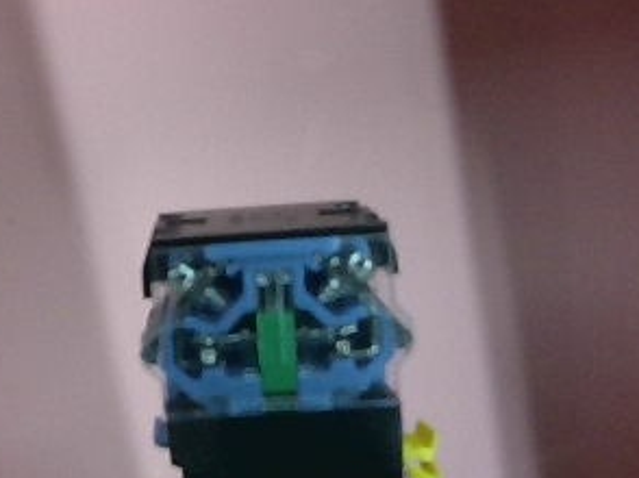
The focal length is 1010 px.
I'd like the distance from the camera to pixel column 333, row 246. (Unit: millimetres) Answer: Maybe 141 mm.
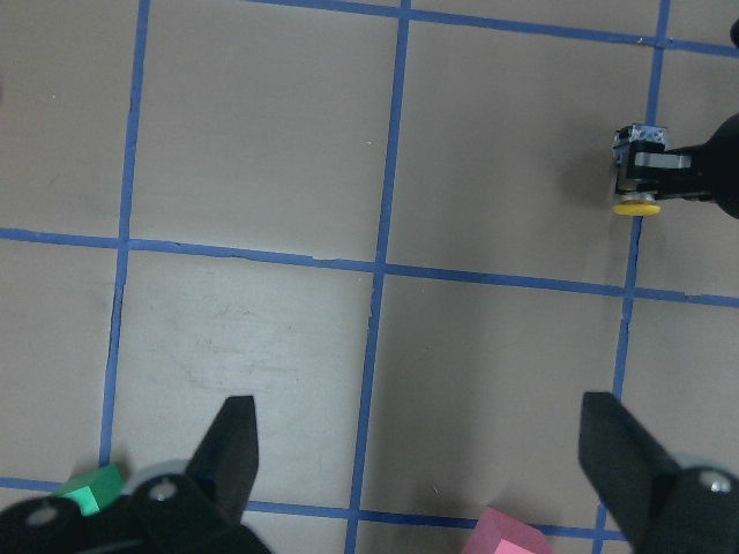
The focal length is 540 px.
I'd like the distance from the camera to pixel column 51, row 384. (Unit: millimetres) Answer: Maybe 503 mm.
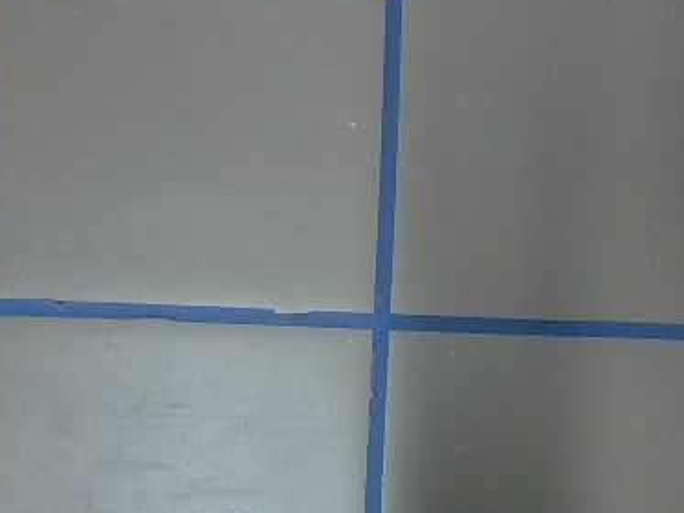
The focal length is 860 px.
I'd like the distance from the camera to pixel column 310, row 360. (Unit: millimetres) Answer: Maybe 512 mm.
